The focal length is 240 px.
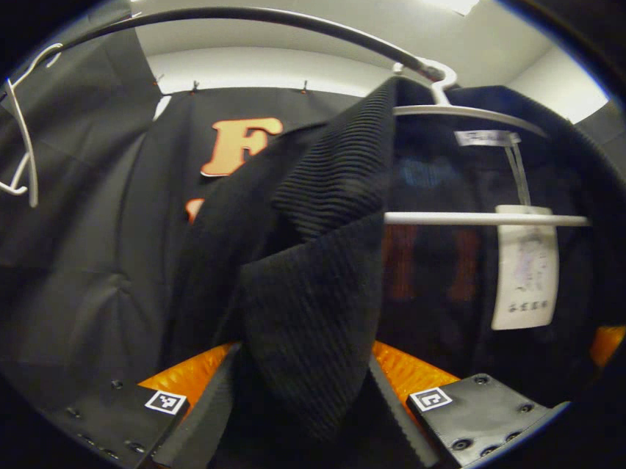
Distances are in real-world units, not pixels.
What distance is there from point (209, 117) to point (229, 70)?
727 mm

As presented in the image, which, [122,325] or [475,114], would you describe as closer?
[475,114]

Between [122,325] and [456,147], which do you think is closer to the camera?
[456,147]

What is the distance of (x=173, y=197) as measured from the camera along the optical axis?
750 millimetres

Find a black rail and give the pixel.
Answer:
(270,19)

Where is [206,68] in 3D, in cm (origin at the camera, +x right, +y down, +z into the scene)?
(-67.4, -124.7, 104.7)

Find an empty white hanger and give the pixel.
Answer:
(29, 152)

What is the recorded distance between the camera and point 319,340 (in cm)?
8.4

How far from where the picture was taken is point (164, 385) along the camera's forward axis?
0.221 feet

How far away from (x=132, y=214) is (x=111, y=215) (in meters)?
0.089

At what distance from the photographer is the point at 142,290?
2.176 feet

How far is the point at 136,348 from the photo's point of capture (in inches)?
23.11

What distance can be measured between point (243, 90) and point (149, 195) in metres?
0.674

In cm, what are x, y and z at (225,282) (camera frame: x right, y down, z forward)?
(-5.4, 3.4, 13.8)

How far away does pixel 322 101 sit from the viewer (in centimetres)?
88.4

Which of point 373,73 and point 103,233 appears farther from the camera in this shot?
point 373,73

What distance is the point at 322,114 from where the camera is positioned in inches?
33.70

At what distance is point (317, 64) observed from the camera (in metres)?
1.300

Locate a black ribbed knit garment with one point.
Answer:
[314, 283]

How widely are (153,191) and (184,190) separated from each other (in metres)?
0.139
